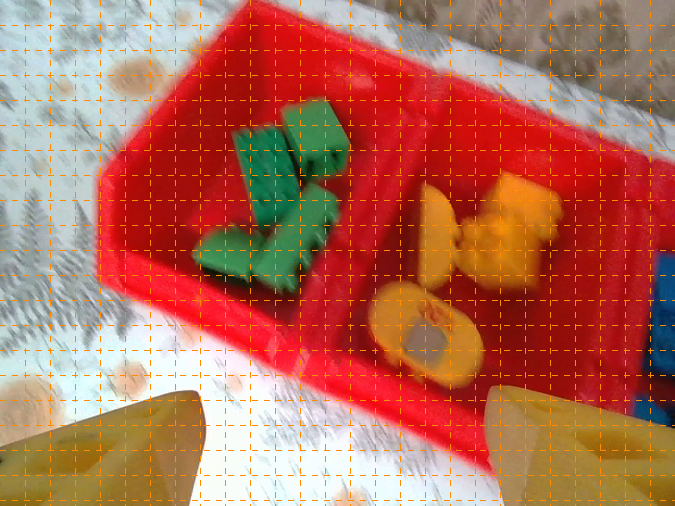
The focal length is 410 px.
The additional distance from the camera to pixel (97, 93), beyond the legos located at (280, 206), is 5.0 cm.
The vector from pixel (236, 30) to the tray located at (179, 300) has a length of 15.3 cm.
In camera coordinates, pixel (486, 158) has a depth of 25.7 cm.
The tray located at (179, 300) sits 21.4 cm from the camera.
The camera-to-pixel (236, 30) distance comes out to 22.9 cm.
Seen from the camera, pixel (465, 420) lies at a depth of 19.4 cm.
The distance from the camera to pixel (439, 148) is 26.6 cm.
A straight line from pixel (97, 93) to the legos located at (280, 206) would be 17.6 cm long.
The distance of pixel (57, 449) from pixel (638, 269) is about 22.4 cm.
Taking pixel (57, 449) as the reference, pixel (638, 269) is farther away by 12.2 cm.
